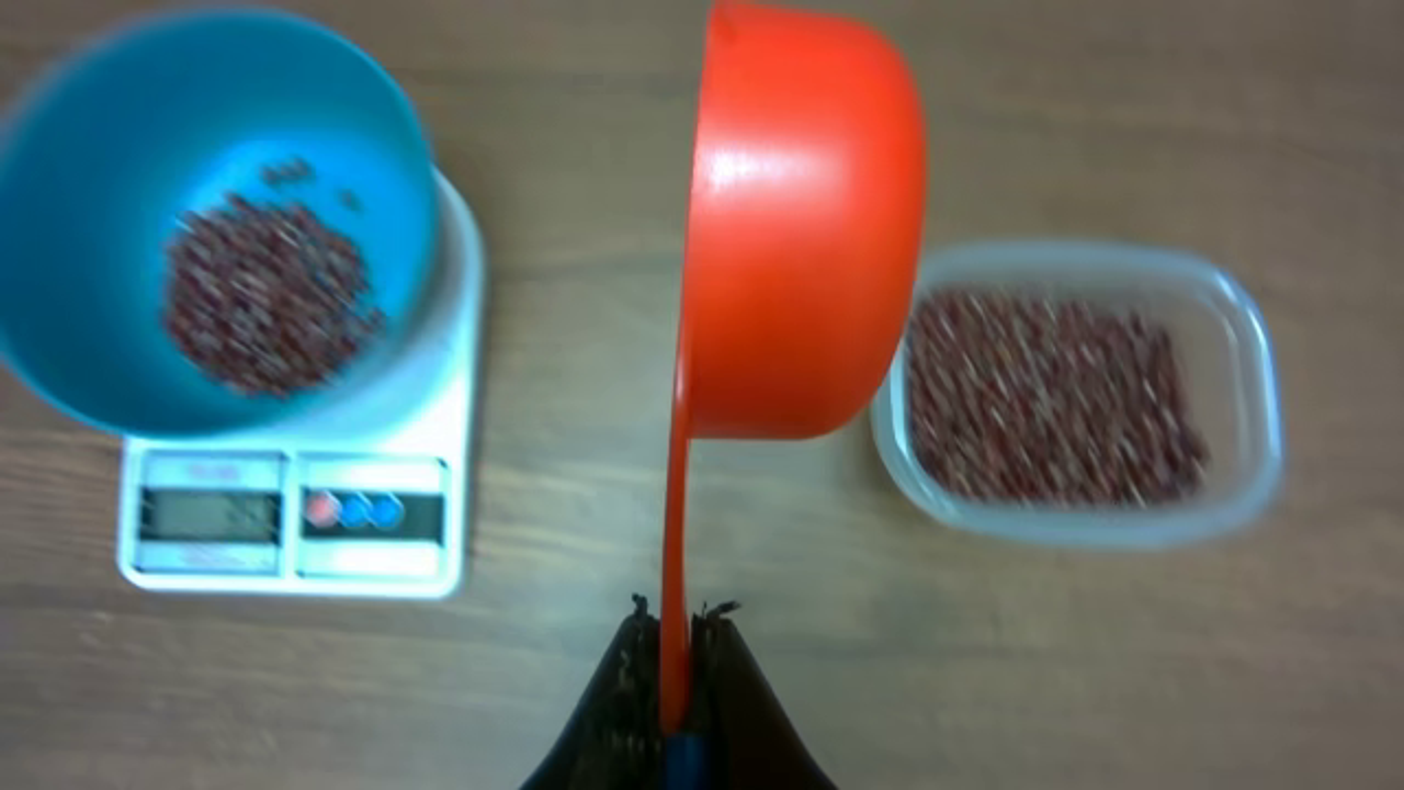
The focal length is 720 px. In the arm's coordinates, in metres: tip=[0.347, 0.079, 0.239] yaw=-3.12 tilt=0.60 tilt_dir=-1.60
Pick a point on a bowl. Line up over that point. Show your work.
Bowl: at (132, 154)
Going straight down, the gripper lands at: (678, 554)
Error right in the picture: about -0.230 m
Error up in the picture: about 0.163 m
Picture right, in the arm's axes = (cos(yaw), sin(yaw)) = (cos(-3.12), sin(-3.12)) = (-1.000, -0.022)
Picture up, in the arm's axes = (-sin(yaw), cos(yaw)) = (0.022, -1.000)
Move = error right * picture right + error up * picture up = -0.230 * (-1.000, -0.022) + 0.163 * (0.022, -1.000) = (0.234, -0.158) m
Goal = tip + move = (0.347, 0.079) + (0.234, -0.158) = (0.581, -0.079) m
Distance to move = sqrt(0.234^2 + (-0.158)^2) = 0.282 m
Lined up before the move (within 0.02 m)? 0.282 >= 0.02, so no
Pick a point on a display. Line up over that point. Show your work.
Display: at (209, 516)
Going straight down, the gripper lands at: (678, 554)
Error right in the picture: about -0.213 m
Error up in the picture: about 0.015 m
Picture right, in the arm's axes = (cos(yaw), sin(yaw)) = (cos(-3.12), sin(-3.12)) = (-1.000, -0.022)
Picture up, in the arm's axes = (-sin(yaw), cos(yaw)) = (0.022, -1.000)
Move = error right * picture right + error up * picture up = -0.213 * (-1.000, -0.022) + 0.015 * (0.022, -1.000) = (0.213, -0.010) m
Goal = tip + move = (0.347, 0.079) + (0.213, -0.010) = (0.560, 0.069) m
Distance to move = sqrt(0.213^2 + (-0.010)^2) = 0.213 m
Lined up before the move (within 0.02 m)? 0.213 >= 0.02, so no
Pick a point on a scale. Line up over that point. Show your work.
Scale: at (288, 516)
Going straight down, the gripper lands at: (678, 554)
Error right in the picture: about -0.177 m
Error up in the picture: about 0.015 m
Picture right, in the arm's axes = (cos(yaw), sin(yaw)) = (cos(-3.12), sin(-3.12)) = (-1.000, -0.022)
Picture up, in the arm's axes = (-sin(yaw), cos(yaw)) = (0.022, -1.000)
Move = error right * picture right + error up * picture up = -0.177 * (-1.000, -0.022) + 0.015 * (0.022, -1.000) = (0.177, -0.011) m
Goal = tip + move = (0.347, 0.079) + (0.177, -0.011) = (0.524, 0.068) m
Distance to move = sqrt(0.177^2 + (-0.011)^2) = 0.177 m
Lined up before the move (within 0.02 m)? 0.177 >= 0.02, so no
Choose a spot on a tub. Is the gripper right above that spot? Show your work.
Tub: at (1255, 330)
Going straight down, the gripper lands at: (678, 554)
Error right in the picture: about 0.231 m
Error up in the picture: about 0.093 m
Picture right, in the arm's axes = (cos(yaw), sin(yaw)) = (cos(-3.12), sin(-3.12)) = (-1.000, -0.022)
Picture up, in the arm's axes = (-sin(yaw), cos(yaw)) = (0.022, -1.000)
Move = error right * picture right + error up * picture up = 0.231 * (-1.000, -0.022) + 0.093 * (0.022, -1.000) = (-0.229, -0.098) m
Goal = tip + move = (0.347, 0.079) + (-0.229, -0.098) = (0.118, -0.019) m
Distance to move = sqrt((-0.229)^2 + (-0.098)^2) = 0.249 m
Lined up (within 0.02 m)? 0.249 >= 0.02, so no
